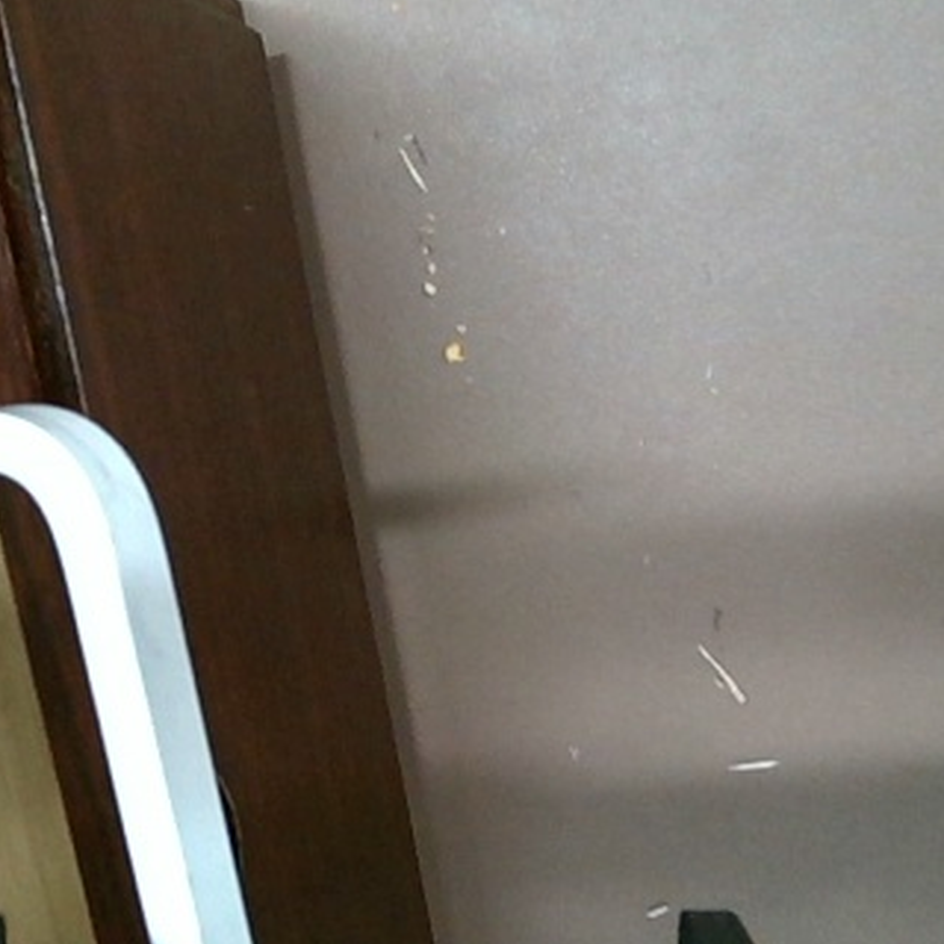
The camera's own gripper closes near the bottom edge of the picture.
how much do i slide the jaws over and up or down so they're lined up on the handle
(in inches)
Answer: Left: 1.2 in and up: 2.7 in
Depth reading at the handle (inches)?
Answer: 5.3 in
